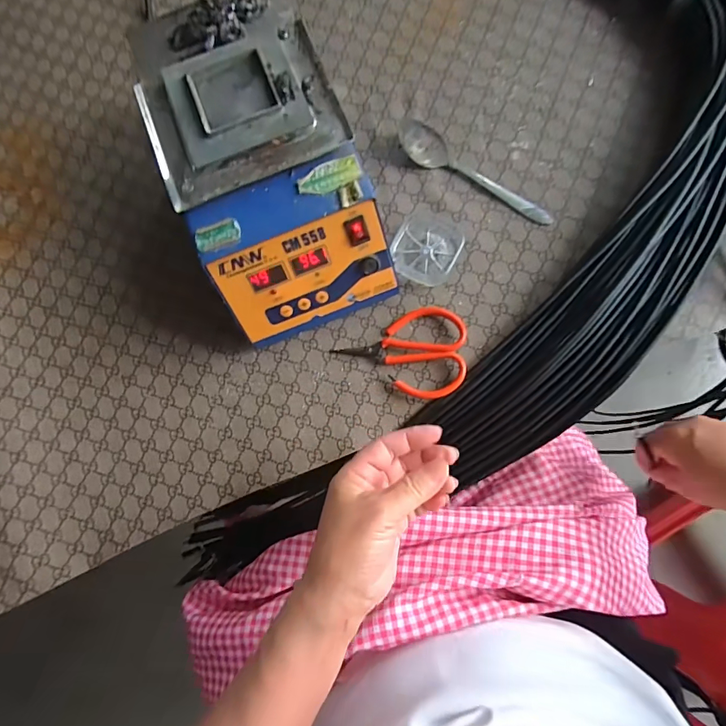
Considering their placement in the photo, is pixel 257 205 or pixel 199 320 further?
pixel 199 320

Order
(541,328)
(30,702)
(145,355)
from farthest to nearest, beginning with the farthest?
(30,702)
(145,355)
(541,328)

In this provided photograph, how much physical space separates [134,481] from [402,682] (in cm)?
26.7

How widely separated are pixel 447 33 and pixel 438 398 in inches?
13.73

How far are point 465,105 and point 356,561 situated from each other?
15.85 inches

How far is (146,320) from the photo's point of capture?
0.390m

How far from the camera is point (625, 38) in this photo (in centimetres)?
39.5

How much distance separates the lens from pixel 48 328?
1.300 feet

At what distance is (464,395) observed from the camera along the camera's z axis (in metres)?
0.359

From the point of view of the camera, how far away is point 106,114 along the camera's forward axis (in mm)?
432

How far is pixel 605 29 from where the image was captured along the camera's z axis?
399mm

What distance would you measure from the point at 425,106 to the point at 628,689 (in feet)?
1.622

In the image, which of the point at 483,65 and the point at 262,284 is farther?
the point at 483,65

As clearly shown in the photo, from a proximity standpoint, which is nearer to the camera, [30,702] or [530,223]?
[530,223]

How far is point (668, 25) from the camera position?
0.381 meters

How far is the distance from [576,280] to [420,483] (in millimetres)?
215

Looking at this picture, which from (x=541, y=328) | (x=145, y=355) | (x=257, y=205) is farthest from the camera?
(x=145, y=355)

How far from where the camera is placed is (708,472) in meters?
0.305

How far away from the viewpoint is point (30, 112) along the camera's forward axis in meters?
0.438

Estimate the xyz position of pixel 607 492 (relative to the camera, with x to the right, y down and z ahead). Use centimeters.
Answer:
(23.6, 12.5, 40.2)

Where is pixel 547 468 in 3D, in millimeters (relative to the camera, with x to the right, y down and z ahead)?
(168, 97, 382)

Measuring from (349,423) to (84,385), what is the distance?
24.2 centimetres

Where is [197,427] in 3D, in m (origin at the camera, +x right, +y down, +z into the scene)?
(-0.146, 0.057, 0.374)
